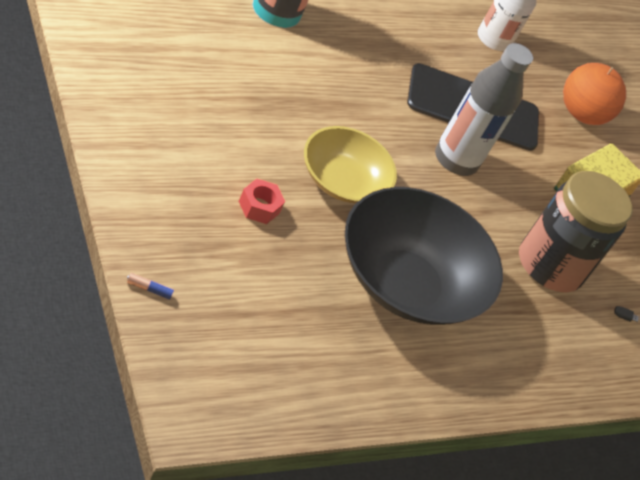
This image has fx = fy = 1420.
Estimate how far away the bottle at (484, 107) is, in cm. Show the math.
Actual size ≈ 5.3 cm
Edge pixels: (465, 95), (507, 121)
Apparent size = sqrt((507 - 465)^2 + (121 - 95)^2) = 49 px
Depth = focal length * actual size / apparent size = 1420 * 5.3 / 49 = 153.6 cm
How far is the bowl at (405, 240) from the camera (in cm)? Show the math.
Actual size ≈ 16.8 cm
Edge pixels: (362, 197), (480, 314)
Apparent size = sqrt((480 - 362)^2 + (314 - 197)^2) = 166 px
Depth = focal length * actual size / apparent size = 1420 * 16.8 / 166 = 143.7 cm
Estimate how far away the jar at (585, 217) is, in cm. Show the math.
Actual size ≈ 13.3 cm
Edge pixels: (537, 282), (613, 180)
Apparent size = sqrt((613 - 537)^2 + (282 - 180)^2) = 127 px
Depth = focal length * actual size / apparent size = 1420 * 13.3 / 127 = 148.7 cm
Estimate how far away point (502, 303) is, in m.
1.478
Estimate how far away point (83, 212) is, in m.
1.393
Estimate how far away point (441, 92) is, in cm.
164.4
